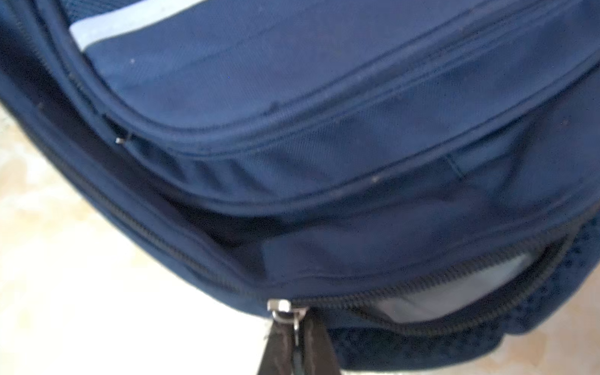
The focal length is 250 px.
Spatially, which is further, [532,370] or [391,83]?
[532,370]

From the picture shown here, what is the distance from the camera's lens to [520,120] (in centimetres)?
9.9

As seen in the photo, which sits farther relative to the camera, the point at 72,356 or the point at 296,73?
the point at 72,356

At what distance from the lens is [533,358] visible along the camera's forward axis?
0.126 meters

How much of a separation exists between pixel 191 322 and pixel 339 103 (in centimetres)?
12.8

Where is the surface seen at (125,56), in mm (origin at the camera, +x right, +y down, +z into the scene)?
(-58, -41, 83)

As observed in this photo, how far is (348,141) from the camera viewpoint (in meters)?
0.093

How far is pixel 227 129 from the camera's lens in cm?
8.4

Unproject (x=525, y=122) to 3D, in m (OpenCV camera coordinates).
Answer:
(0.085, -0.023, 0.099)

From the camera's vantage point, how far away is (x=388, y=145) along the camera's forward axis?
0.096 meters

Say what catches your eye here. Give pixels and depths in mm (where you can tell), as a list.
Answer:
- teeth (166, 246)
- metal slider (279, 304): 87 mm

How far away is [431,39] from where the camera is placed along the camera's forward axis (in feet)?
0.273

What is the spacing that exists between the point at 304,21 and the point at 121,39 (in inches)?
2.40

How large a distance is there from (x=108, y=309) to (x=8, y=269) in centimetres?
6.7

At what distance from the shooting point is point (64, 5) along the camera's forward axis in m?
0.083

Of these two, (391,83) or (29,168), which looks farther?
(29,168)

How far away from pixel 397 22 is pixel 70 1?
0.108m

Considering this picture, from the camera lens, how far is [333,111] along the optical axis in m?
0.088
